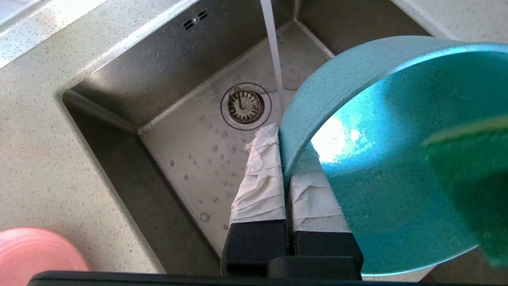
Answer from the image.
**Question:** Is the drain strainer at (246, 103) too wide to fit between gripper fingers opened all the way to 18 centimeters? Write 1 for yes and 0 for no.
**Answer:** 0

**Question:** which direction does the pink plate at (37, 251) have to move sideways to be centered in the pic?
**Answer:** right

**Question:** The pink plate at (37, 251) stays put; if you carried the teal bowl at (408, 85) there, would you move it right or left across the image?
**Answer:** left

**Question:** Moving the drain strainer at (246, 103) toward the teal bowl at (408, 85): is that a move to the left or to the right in this view?
**Answer:** right

**Question:** Would you say the pink plate at (37, 251) is closer to the viewer than the drain strainer at (246, 103), or farther from the viewer?
**Answer:** closer

**Question:** I need the sponge at (464, 153) at the drain strainer at (246, 103). Do I move it left or right in the picture?
**Answer:** left

**Question:** Image-space vertical direction of the sponge at (464, 153) relative to the drain strainer at (246, 103): up or down?
**Answer:** down

